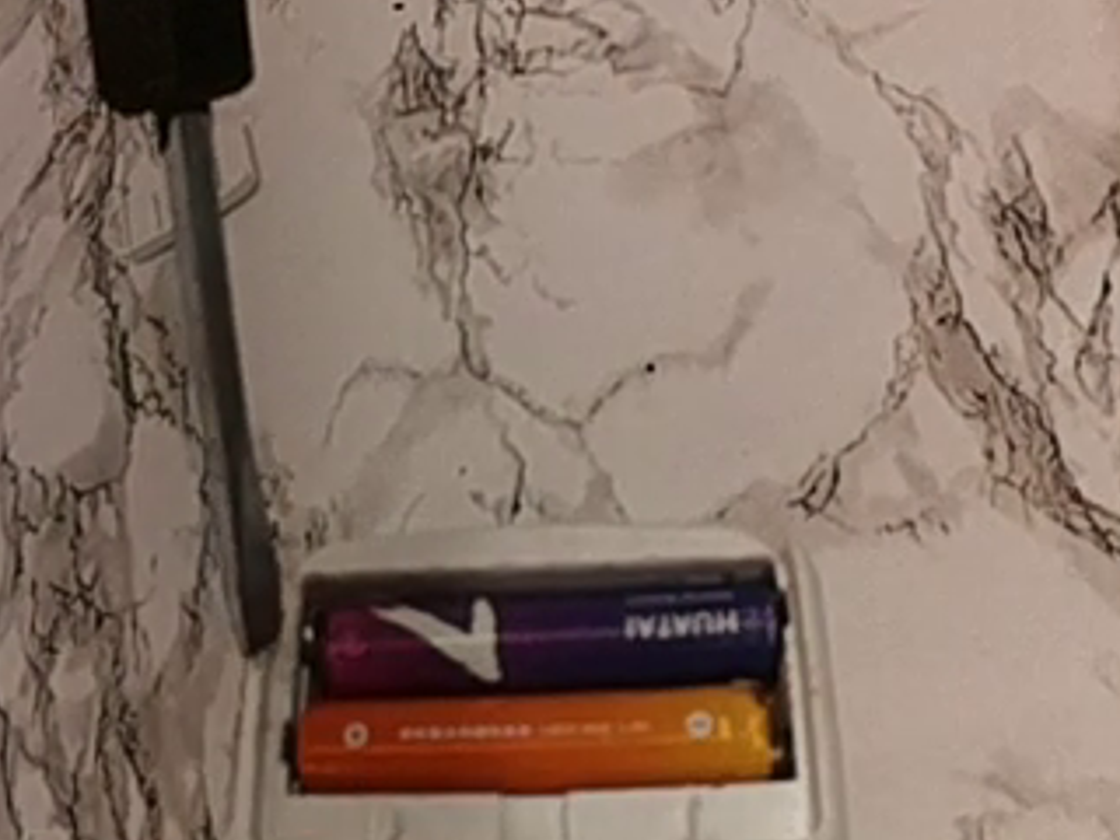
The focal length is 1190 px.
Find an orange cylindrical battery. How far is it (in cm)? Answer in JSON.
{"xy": [698, 736], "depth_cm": 10.1}
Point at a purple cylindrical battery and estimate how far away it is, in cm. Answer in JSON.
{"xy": [666, 635], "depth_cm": 10.6}
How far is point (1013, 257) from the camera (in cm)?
24.7
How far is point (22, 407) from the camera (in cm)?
34.8
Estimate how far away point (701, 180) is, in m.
0.285
